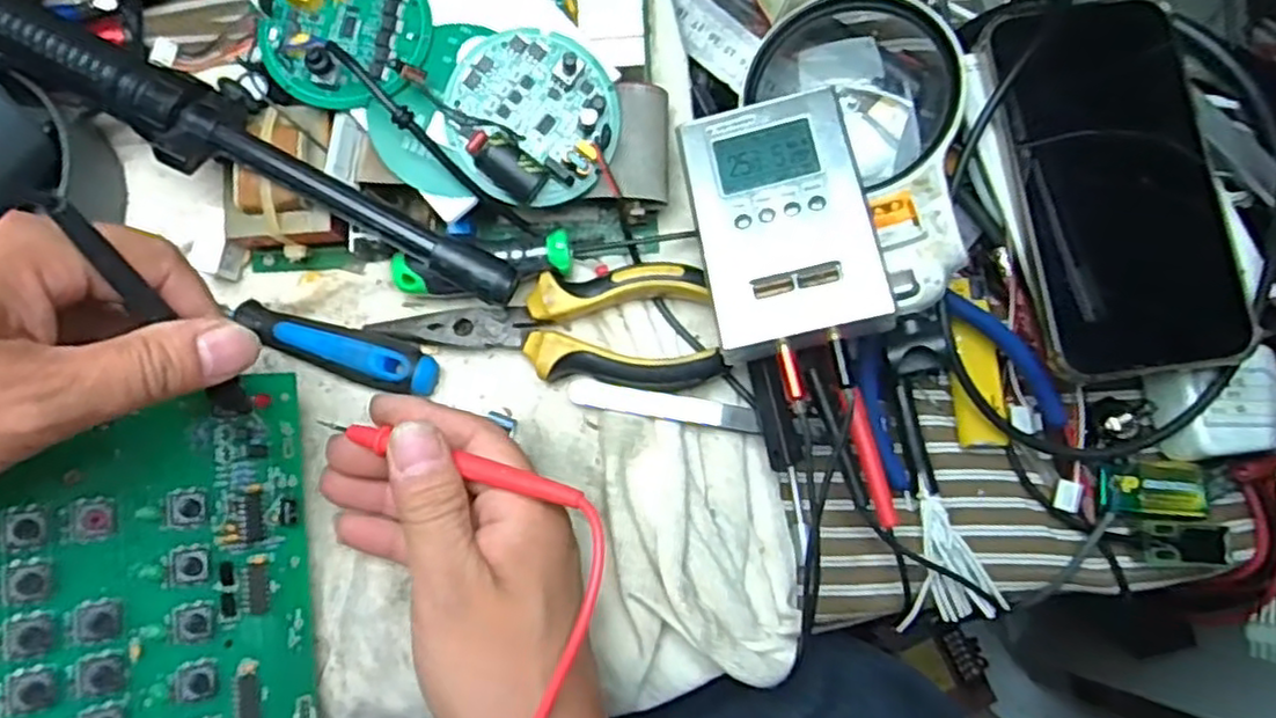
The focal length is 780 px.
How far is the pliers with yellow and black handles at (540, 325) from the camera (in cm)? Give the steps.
Endpoints: (365, 328), (710, 300)
Physical size ≈ 15.0 cm
Size in pixels = sqrt((710 - 365)^2 + (328 - 300)^2) = 346 px
Depth = focal length * physical size / size in pixels = 780 * 15.0 / 346 = 33.8 cm
